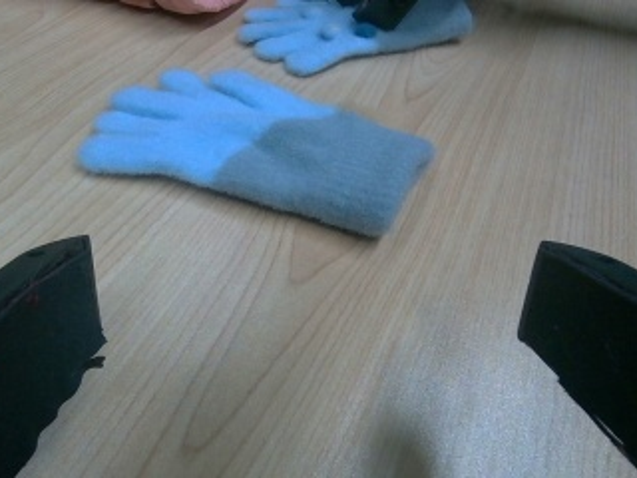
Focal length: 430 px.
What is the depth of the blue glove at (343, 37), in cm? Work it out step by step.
Physical span ≈ 13.1 cm
Opposite edges: (239, 37), (460, 37)
Span in the image = 460 − 239 = 221 px
Depth = focal length × physical span ÷ span in the image = 430 × 13.1 ÷ 221 = 25.5 cm
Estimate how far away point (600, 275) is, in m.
0.07
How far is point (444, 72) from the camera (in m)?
0.24
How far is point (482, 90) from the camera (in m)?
0.23
